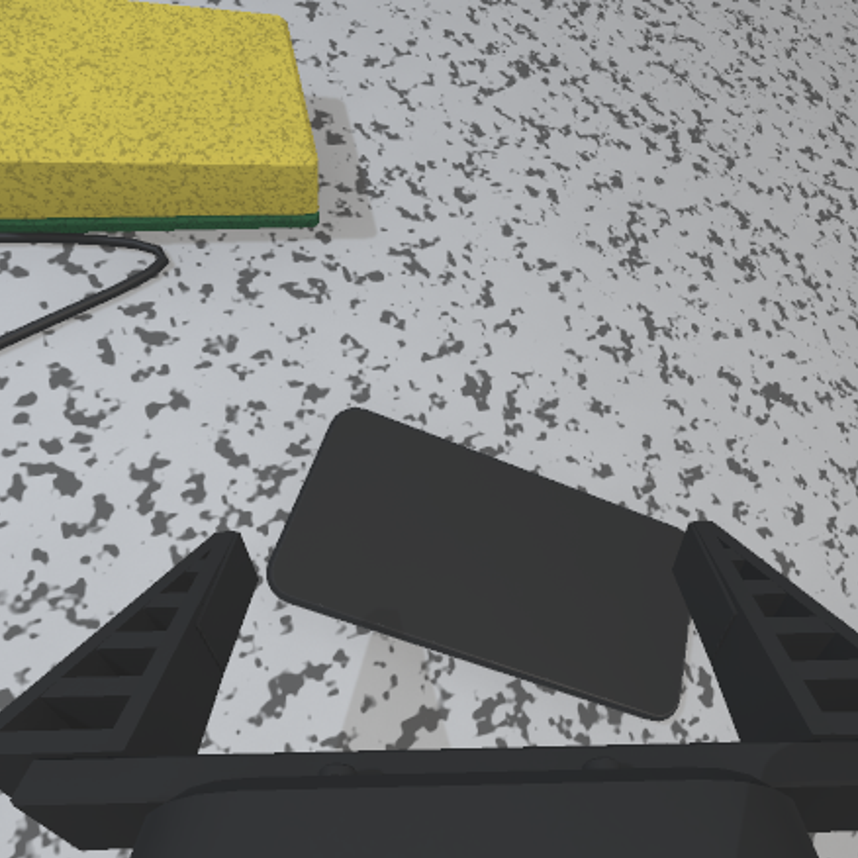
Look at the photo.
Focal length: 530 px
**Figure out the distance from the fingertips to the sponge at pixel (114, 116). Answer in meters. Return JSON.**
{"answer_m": 0.178}

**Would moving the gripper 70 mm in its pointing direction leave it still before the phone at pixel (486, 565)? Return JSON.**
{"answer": false}

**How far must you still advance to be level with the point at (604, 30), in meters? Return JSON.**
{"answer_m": 0.311}

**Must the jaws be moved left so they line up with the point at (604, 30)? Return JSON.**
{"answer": false}

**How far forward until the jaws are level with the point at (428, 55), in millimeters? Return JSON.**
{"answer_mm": 249}

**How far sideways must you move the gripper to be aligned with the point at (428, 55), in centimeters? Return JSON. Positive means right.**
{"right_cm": -1.4}

